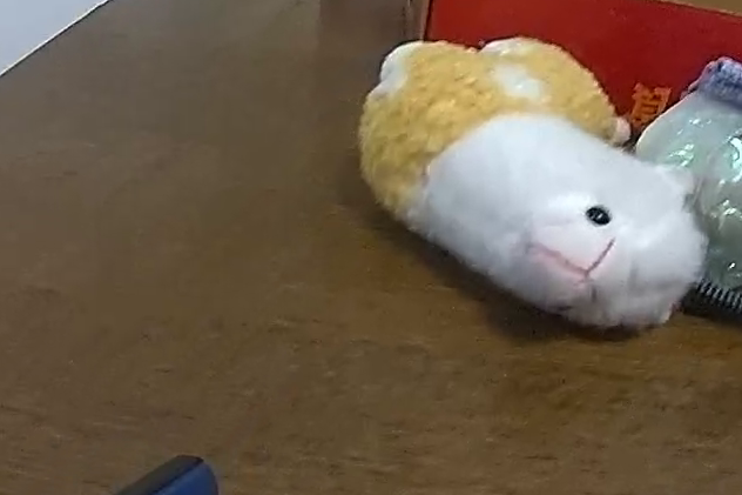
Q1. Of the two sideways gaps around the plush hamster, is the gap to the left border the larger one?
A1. Yes

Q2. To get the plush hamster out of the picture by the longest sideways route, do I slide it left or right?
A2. Left

